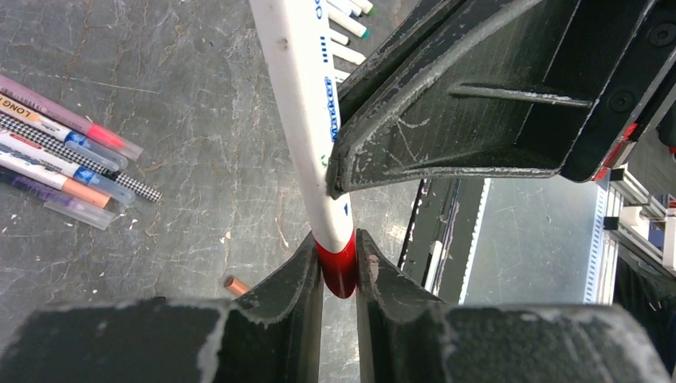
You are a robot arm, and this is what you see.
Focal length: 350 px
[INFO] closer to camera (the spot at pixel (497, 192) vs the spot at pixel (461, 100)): spot at pixel (461, 100)
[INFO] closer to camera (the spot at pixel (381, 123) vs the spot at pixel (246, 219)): spot at pixel (381, 123)
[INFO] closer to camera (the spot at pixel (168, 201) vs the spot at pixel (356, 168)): spot at pixel (356, 168)
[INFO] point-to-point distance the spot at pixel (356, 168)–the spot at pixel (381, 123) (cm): 1.2
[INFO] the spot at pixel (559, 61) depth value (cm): 10.3
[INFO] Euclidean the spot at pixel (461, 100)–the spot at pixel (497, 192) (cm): 49.6
